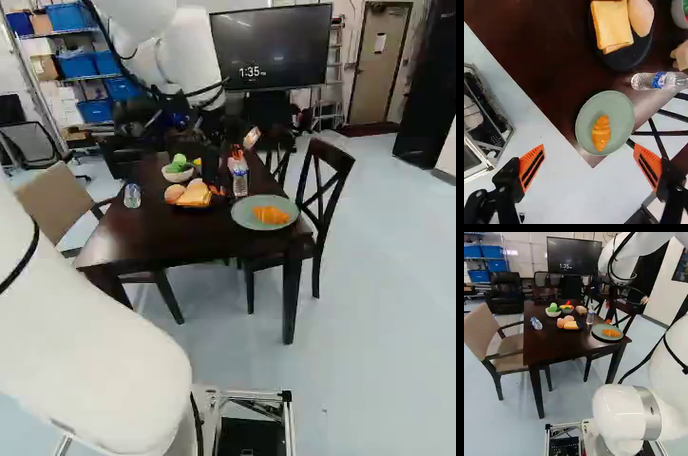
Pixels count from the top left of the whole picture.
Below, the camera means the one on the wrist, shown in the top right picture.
further back: the round green plate near column 617, row 103 or the dark wooden table near column 527, row 61 = the round green plate
the orange curved croissant near column 601, row 132 range from camera = 38.7 centimeters
depth reading for the round black plate near column 618, row 61 = 37.7 centimeters
camera depth of the dark tabletop near column 542, row 56 = 32.1 centimeters
